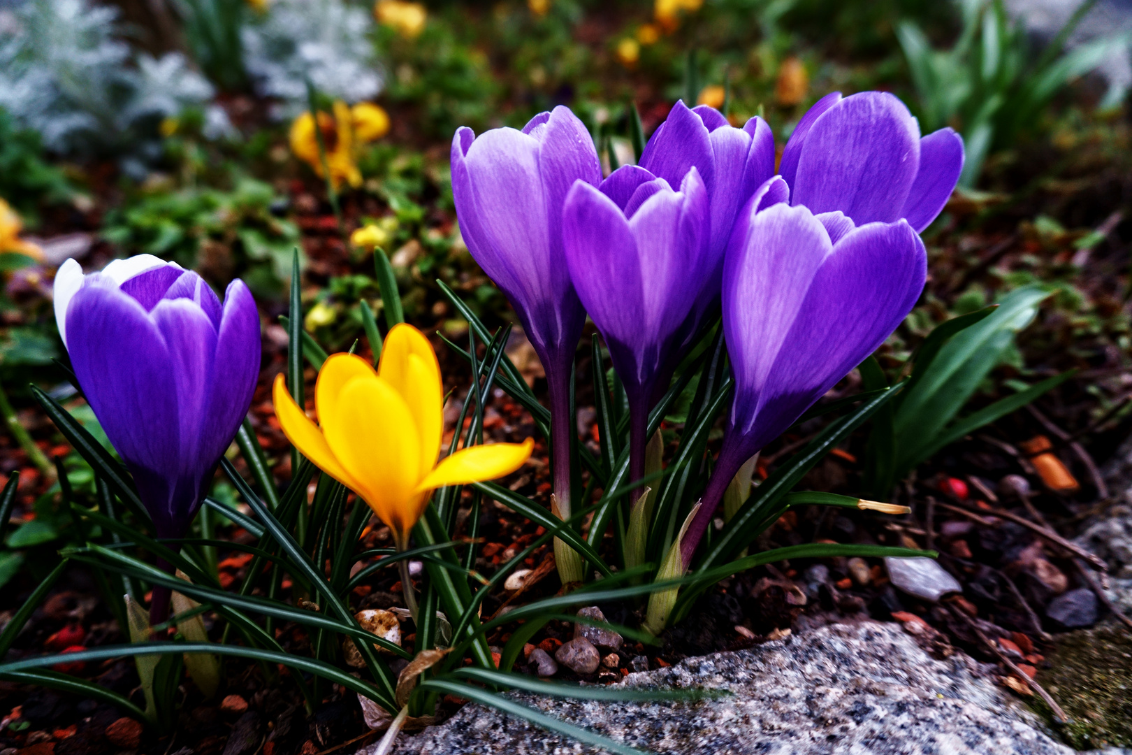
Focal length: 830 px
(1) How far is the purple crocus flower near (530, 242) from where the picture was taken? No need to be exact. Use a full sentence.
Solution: The photo places the purple crocus flower near (530, 242) at a depth of 15 cm.
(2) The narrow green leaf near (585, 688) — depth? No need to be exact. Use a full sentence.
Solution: From the lens, the narrow green leaf near (585, 688) is about 13 cm away.
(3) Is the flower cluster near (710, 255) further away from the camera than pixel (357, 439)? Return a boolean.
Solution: true
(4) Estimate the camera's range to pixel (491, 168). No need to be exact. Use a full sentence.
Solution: The distance from the camera to pixel (491, 168) is 15 cm.
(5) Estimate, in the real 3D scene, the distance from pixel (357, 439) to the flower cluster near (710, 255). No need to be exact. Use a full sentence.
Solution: Going straight from pixel (357, 439) to the flower cluster near (710, 255) covers 7 cm.
